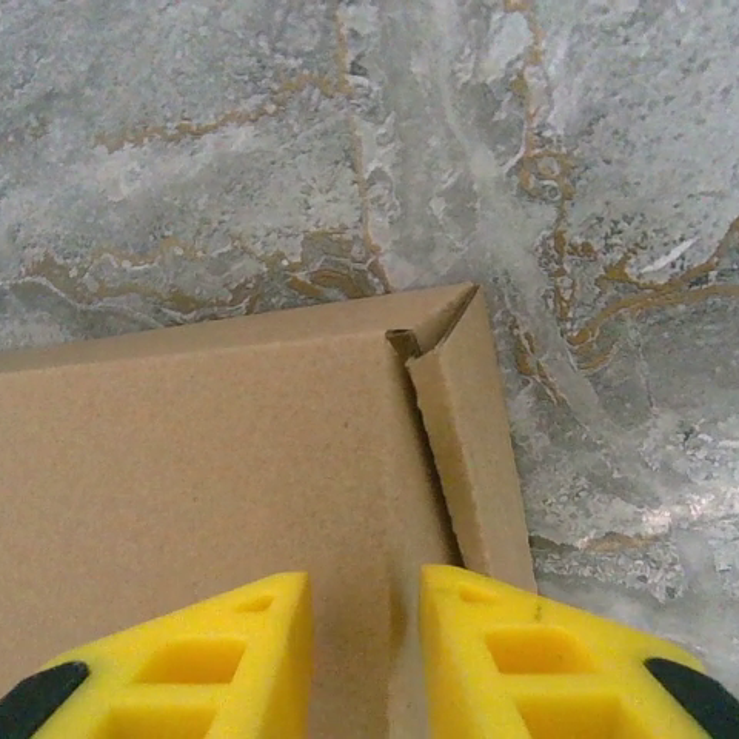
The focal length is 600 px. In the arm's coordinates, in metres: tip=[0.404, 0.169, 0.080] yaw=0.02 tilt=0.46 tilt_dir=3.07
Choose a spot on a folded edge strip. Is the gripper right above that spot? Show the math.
Folded edge strip: pixel (473, 447)
Spot straight below the gripper: (370, 590)
Offset right in the picture ≈ 0.007 m
Offset up in the picture ≈ 0.013 m
Picture right, in the arm's axes = (cos(yaw), sin(yaw)) = (cos(0.02), sin(0.02)) = (1.000, 0.020)
Picture up, in the arm's axes = (-sin(yaw), cos(yaw)) = (-0.020, 1.000)
Move = offset right × picture right + offset up × picture up = 0.007 × (1.000, 0.020) + 0.013 × (-0.020, 1.000) = (0.007, 0.013) m
Target = tip + move = (0.404, 0.169) + (0.007, 0.013) = (0.411, 0.182) m
Distance to move = √(0.007² + 0.013²) = 0.015 m
Lined up (within 0.02 m)? 0.015 < 0.02, so yes
